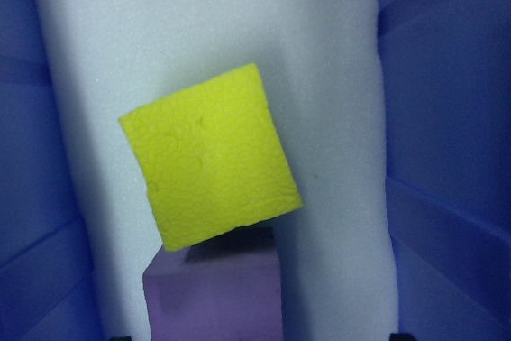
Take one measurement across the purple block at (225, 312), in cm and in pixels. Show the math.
Physical size ≈ 5.6 cm
Edges: (149, 318), (281, 309)
Size in the image = √((281 - 149)² + (318 - 309)²) = 132 px
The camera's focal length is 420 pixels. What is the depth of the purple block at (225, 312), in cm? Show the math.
Distance = focal length · physical size / size in the image = 420 · 5.6 / 132 = 17.8 cm
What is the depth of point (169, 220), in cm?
16.6
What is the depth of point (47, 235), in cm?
19.9
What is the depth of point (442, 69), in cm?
15.4
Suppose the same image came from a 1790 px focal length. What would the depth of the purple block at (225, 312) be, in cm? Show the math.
Distance = focal length · physical size / size in the image = 1790 · 5.6 / 132 = 75.9 cm
